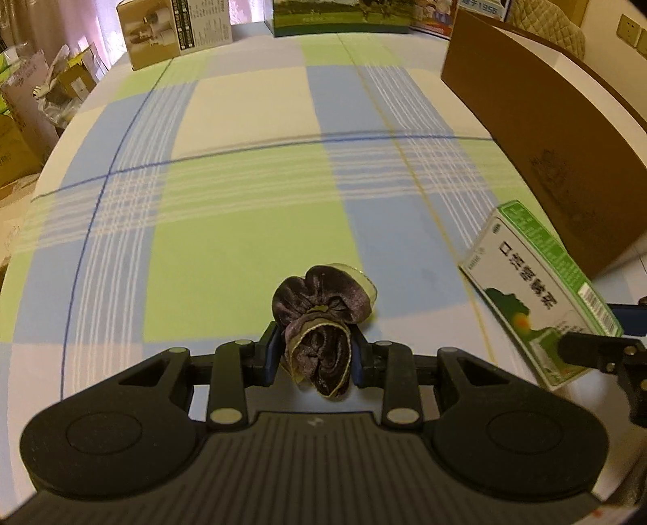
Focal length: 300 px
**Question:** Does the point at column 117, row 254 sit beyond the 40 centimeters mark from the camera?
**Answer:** no

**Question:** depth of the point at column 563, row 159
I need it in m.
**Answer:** 0.191 meters

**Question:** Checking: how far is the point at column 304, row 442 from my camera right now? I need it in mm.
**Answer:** 54 millimeters

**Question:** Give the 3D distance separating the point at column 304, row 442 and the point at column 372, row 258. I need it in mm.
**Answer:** 157 millimeters

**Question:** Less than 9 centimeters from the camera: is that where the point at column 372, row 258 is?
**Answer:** no

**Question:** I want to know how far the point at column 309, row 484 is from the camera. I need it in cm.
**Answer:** 4.3 centimeters

